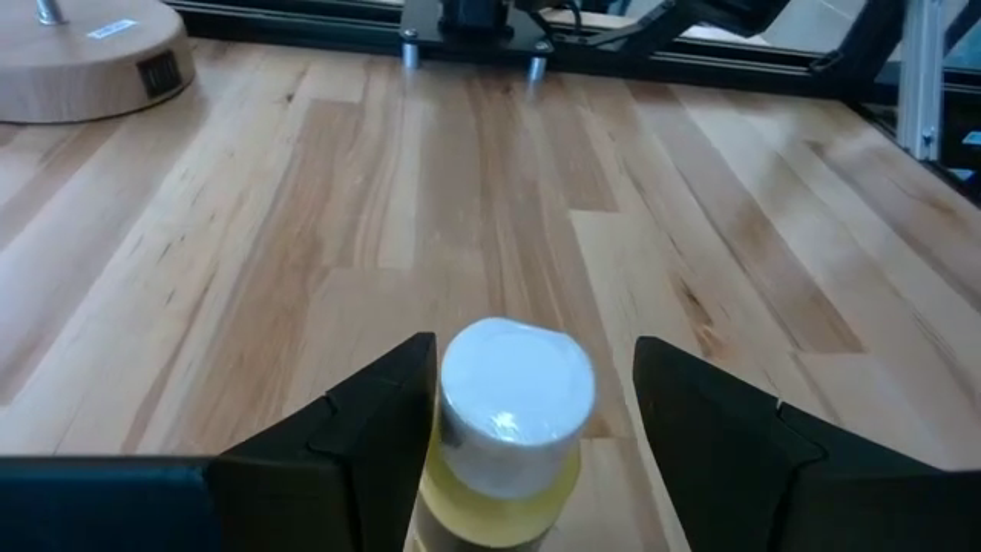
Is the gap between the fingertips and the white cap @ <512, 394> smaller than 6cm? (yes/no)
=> Yes
